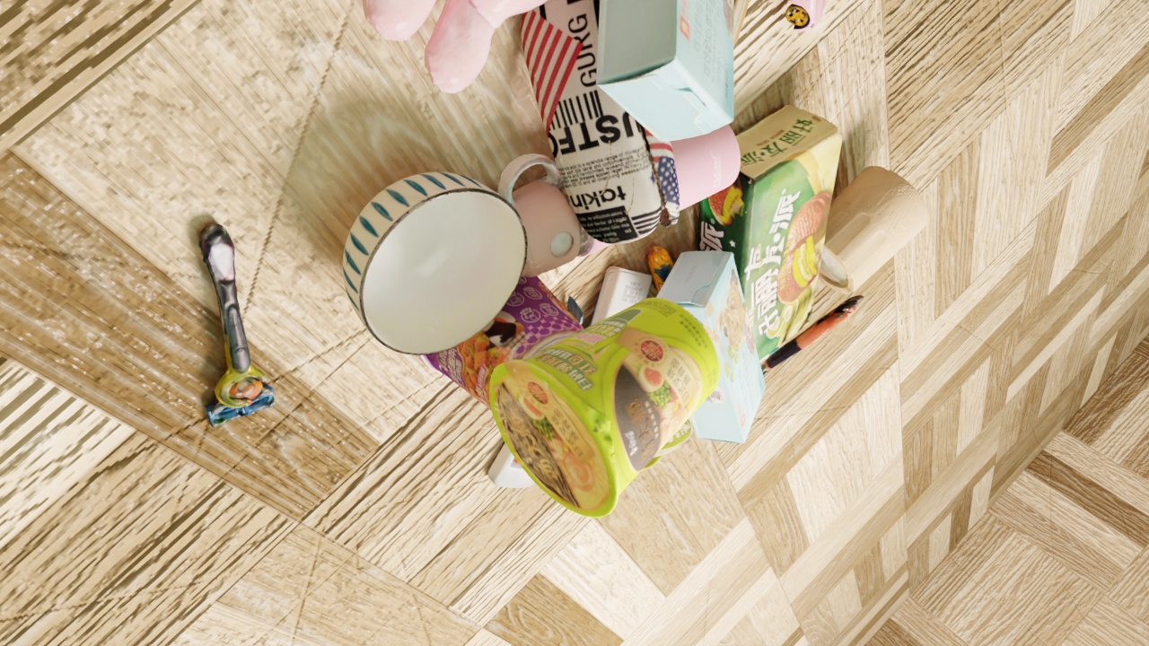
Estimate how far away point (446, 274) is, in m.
0.49
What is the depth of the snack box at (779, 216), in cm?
77.1
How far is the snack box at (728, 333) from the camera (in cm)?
74.2
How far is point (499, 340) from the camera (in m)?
0.55
